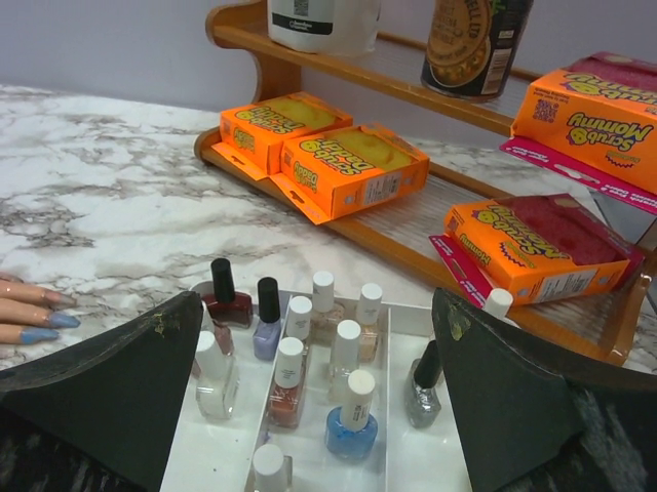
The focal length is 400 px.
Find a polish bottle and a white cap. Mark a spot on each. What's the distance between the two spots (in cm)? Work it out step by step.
Polish bottle: at (218, 383), depth ≈ 26.2 cm
White cap: at (291, 347), depth ≈ 24.6 cm
Difference in the image plane ≈ 5.6 cm
Depth difference = 26.2 - 24.6 = 1.6 cm
Straight-line distance = √(difference in the image plane² + depth difference²) = √(5.6² + 1.6²) = 5.8 cm
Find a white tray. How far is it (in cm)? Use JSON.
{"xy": [409, 460], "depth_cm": 26.7}
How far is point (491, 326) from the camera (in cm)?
10.4
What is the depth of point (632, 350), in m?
0.352
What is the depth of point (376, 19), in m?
0.394
